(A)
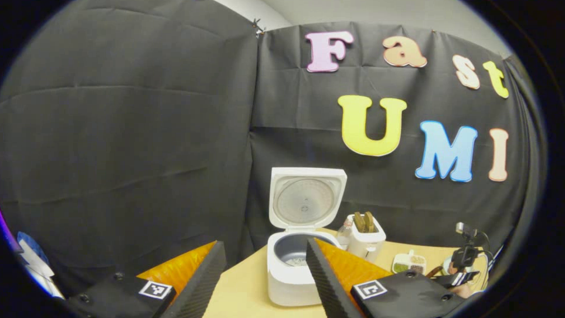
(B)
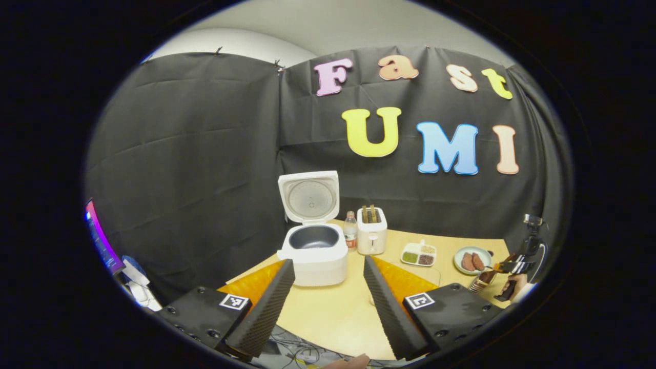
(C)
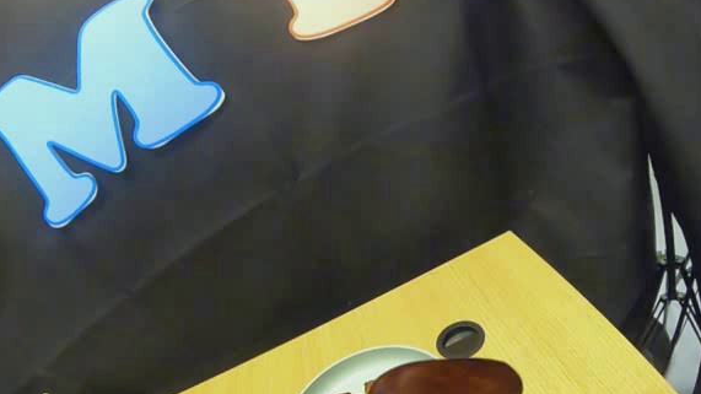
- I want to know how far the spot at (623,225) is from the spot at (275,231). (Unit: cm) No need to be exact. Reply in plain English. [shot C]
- The spot at (623,225) and the spot at (275,231) are 56 cm apart.
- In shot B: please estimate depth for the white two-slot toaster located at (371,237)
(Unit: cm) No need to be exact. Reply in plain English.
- As far as I can tell, the white two-slot toaster located at (371,237) is 73 cm from the camera.
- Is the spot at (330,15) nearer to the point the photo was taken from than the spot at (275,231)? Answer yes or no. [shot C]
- Yes.
